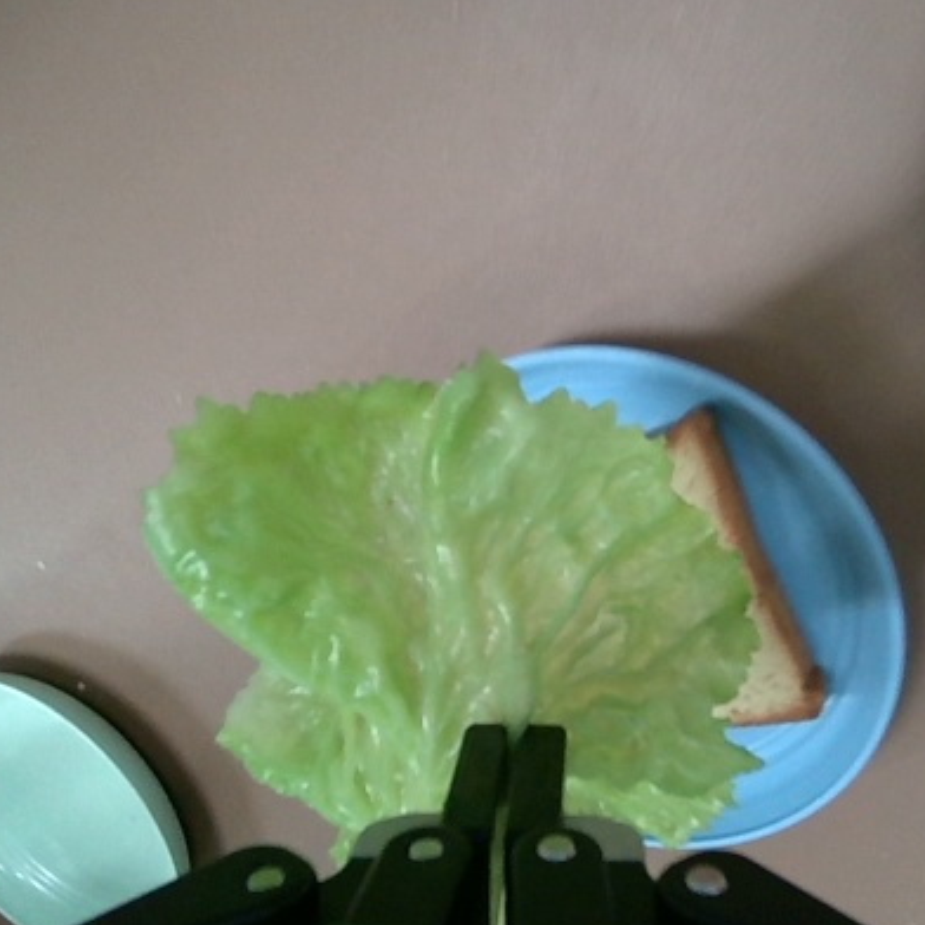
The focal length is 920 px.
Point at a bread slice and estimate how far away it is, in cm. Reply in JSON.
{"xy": [786, 683], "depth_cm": 31.6}
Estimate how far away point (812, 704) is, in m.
0.32
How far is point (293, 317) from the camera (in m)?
0.36
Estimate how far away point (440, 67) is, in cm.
30.7
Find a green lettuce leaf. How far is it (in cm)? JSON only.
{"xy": [435, 560], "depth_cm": 15.6}
